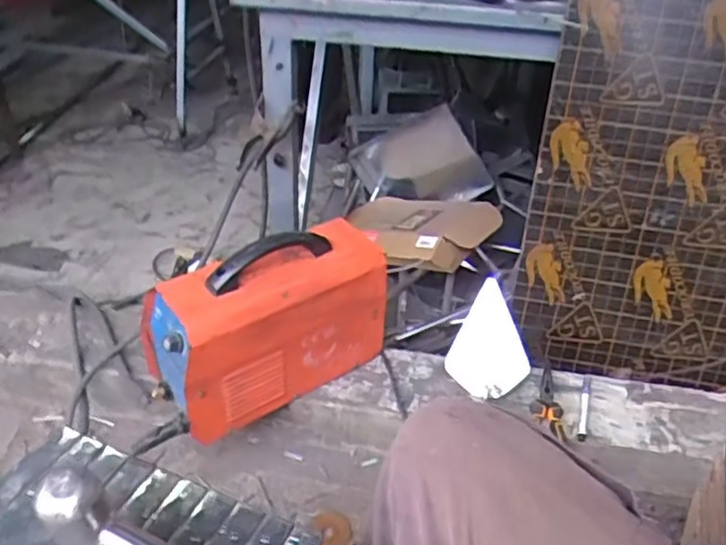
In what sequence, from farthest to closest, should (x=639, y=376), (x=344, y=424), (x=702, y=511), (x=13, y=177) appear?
1. (x=13, y=177)
2. (x=639, y=376)
3. (x=344, y=424)
4. (x=702, y=511)

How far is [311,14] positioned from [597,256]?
57.2cm

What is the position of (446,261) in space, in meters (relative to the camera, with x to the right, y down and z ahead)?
(0.186, -0.025, 1.480)

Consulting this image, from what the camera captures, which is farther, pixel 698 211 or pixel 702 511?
pixel 698 211

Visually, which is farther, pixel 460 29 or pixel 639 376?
pixel 639 376

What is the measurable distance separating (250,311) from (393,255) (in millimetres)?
685

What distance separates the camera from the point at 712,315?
3.530ft

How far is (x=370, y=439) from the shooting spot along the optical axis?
1.025m

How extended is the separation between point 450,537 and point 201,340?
0.476 metres

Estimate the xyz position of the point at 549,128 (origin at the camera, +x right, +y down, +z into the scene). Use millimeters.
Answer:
(276, -213, 985)

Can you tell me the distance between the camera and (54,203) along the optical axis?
2.078 meters

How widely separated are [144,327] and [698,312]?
86.1cm

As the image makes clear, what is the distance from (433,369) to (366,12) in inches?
21.52

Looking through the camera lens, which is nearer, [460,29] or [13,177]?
[460,29]

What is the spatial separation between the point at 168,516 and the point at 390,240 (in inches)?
39.83

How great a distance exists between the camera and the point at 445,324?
1.383 metres

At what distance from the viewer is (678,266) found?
1.055 metres

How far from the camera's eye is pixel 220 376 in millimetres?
861

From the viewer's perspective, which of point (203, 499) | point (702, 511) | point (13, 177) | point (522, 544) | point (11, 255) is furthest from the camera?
point (13, 177)

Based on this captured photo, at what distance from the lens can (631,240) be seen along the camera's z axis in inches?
41.36

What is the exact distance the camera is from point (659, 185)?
1.006 meters

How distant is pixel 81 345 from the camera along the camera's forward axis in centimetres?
105.6

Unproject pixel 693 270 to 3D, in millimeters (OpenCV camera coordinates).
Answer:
(520, -4, 1050)
